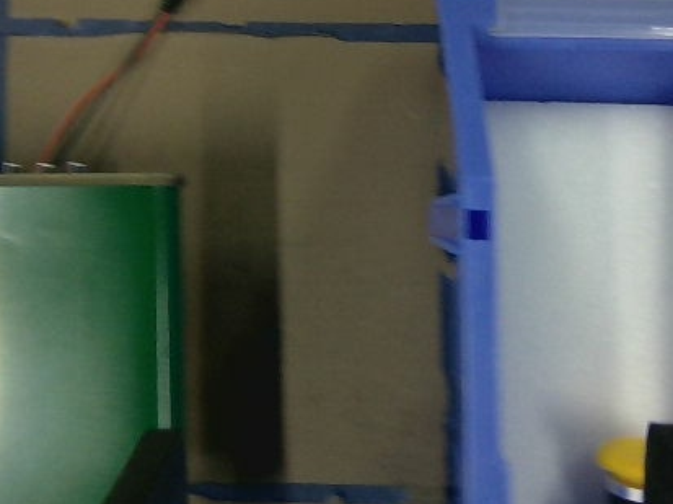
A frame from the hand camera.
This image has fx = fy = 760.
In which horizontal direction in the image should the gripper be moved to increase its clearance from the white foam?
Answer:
Left.
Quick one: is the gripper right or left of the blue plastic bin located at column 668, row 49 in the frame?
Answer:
Left.
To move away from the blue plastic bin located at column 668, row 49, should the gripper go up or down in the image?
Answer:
Down.
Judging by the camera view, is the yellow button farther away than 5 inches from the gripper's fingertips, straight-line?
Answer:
Yes.
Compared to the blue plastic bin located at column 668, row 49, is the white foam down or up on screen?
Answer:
Down.
